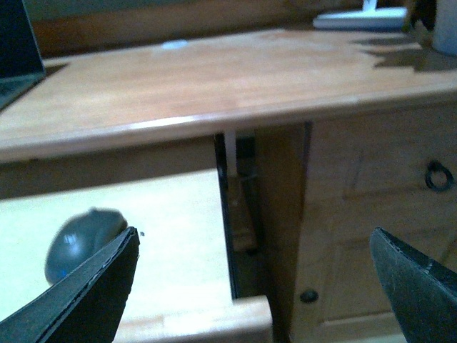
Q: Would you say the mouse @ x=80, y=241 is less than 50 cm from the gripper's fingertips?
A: yes
